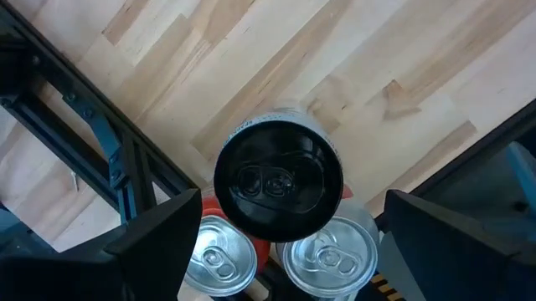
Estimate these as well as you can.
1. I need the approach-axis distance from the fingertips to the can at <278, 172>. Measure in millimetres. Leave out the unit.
8
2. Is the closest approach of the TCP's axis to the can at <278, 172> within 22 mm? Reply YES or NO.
YES
